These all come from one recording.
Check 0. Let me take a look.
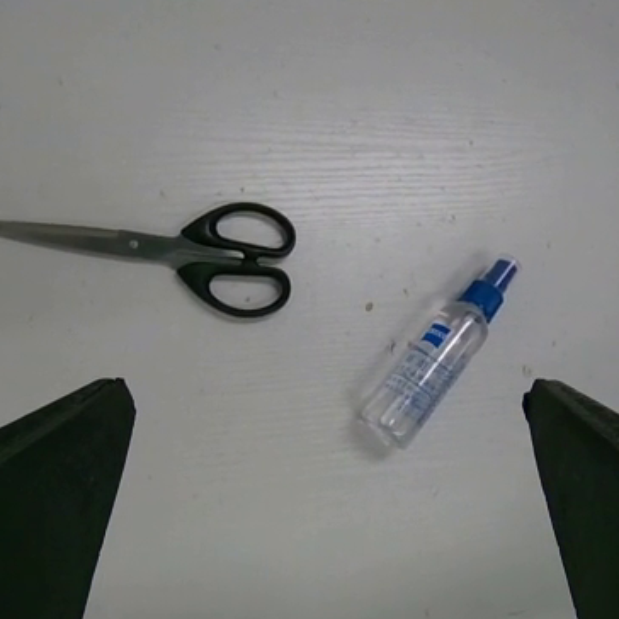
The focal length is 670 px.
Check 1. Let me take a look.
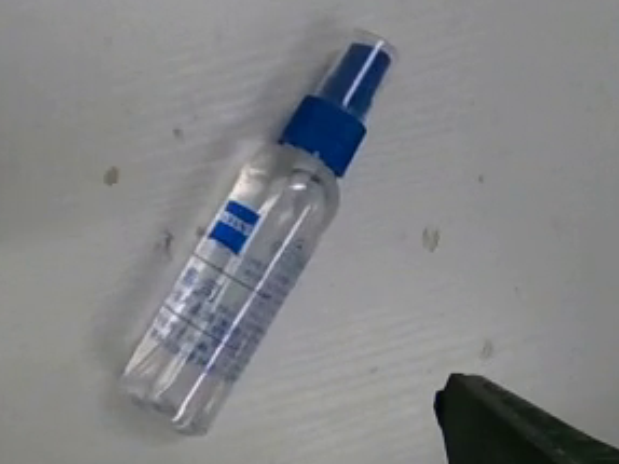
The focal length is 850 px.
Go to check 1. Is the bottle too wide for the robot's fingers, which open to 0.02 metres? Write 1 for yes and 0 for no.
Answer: 1
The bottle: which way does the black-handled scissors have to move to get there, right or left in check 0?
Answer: right
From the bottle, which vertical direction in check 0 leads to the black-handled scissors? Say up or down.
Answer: up
